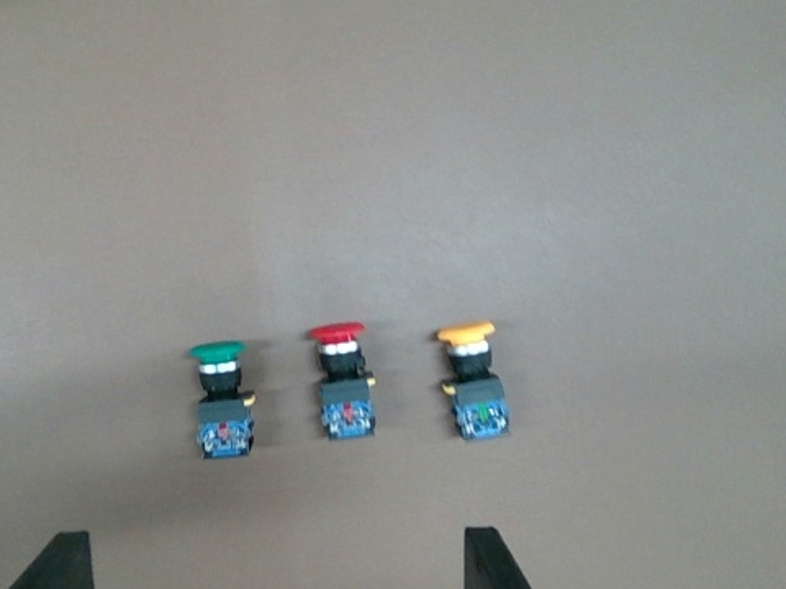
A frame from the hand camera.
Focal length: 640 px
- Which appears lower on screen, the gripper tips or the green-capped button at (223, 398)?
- The gripper tips.
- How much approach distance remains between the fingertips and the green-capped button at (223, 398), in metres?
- 0.272 m.
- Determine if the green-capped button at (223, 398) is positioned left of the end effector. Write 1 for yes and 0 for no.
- 1
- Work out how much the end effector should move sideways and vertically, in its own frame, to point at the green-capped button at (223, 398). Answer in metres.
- Left by 0.053 m / down by 0.033 m.
